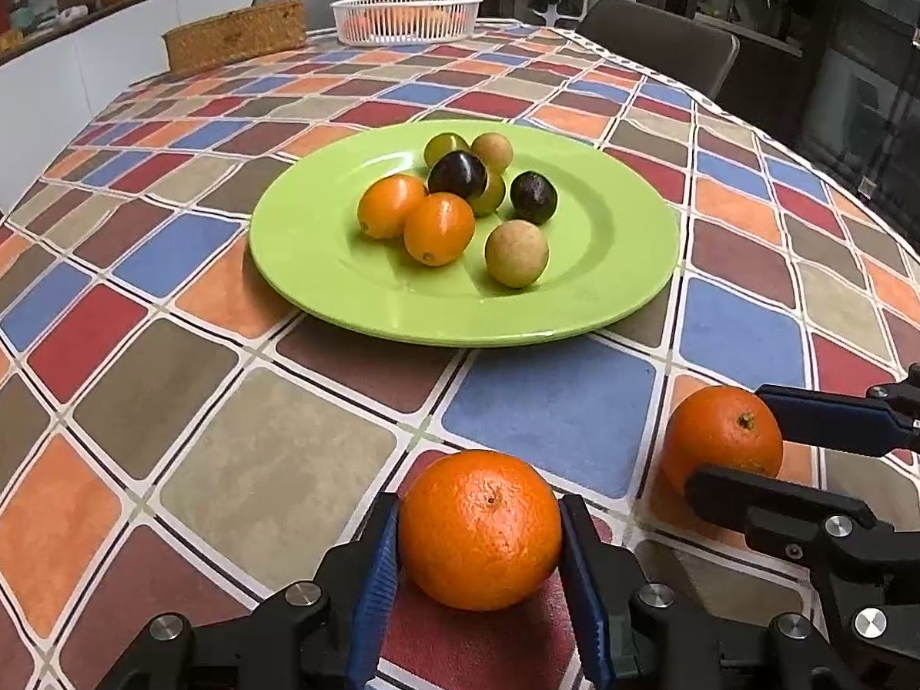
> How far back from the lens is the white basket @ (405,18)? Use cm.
56.4 cm
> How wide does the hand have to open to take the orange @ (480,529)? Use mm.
36 mm
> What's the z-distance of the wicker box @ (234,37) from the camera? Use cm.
54.9 cm
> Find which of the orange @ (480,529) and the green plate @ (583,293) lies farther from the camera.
the green plate
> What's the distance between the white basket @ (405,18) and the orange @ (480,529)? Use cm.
76.9 cm
